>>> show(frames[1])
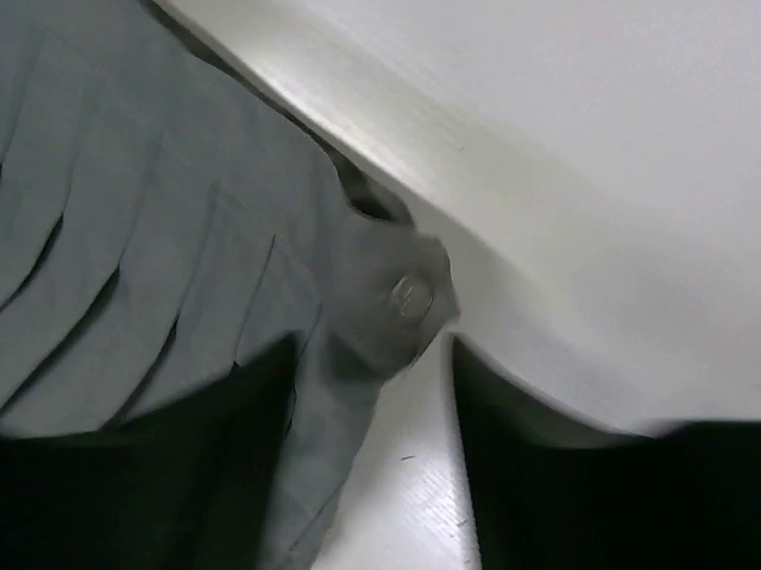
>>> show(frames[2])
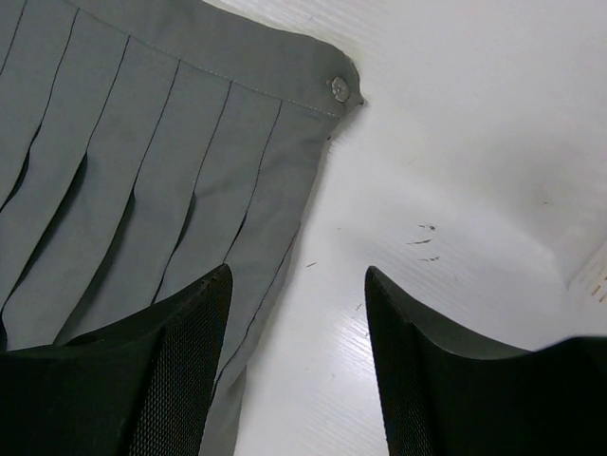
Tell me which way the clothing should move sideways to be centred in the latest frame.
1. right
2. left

1. right

